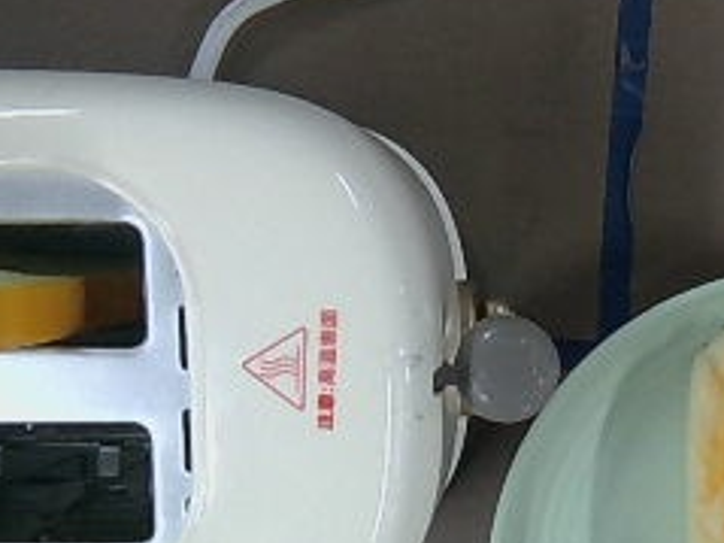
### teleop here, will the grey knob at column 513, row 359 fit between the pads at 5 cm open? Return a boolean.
true

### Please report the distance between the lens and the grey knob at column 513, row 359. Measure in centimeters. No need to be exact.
31

